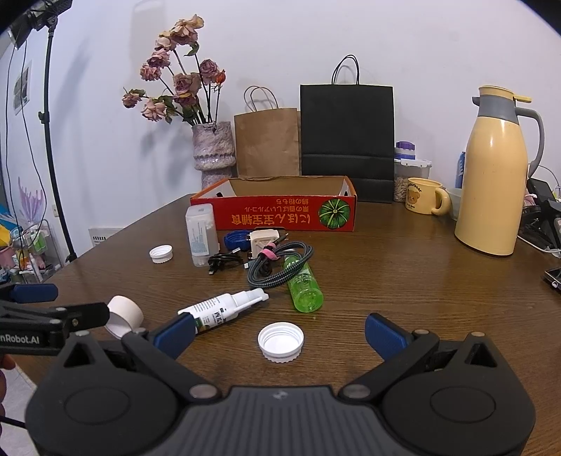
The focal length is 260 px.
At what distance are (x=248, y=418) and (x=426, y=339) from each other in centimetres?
6.5

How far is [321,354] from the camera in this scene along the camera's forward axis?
22.5 centimetres

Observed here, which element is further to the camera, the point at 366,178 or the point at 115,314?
the point at 366,178

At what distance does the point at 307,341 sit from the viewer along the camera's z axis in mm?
242

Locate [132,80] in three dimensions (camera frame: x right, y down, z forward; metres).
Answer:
(-0.614, -0.709, 0.759)

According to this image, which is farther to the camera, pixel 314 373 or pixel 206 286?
pixel 206 286

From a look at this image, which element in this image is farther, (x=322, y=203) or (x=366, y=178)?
(x=366, y=178)

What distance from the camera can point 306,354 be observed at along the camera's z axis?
0.23 meters

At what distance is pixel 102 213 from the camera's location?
1.09m

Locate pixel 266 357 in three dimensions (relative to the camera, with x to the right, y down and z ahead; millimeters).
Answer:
(-14, 93, 221)

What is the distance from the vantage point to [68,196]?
110.6cm

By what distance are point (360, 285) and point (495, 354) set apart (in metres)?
0.27

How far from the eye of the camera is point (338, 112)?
0.60 metres

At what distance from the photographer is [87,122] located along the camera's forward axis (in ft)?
2.89

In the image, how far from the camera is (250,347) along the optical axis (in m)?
0.24

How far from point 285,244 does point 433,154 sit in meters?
0.65

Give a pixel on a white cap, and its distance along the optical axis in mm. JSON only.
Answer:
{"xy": [281, 342], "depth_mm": 222}

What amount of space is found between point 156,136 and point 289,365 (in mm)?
979
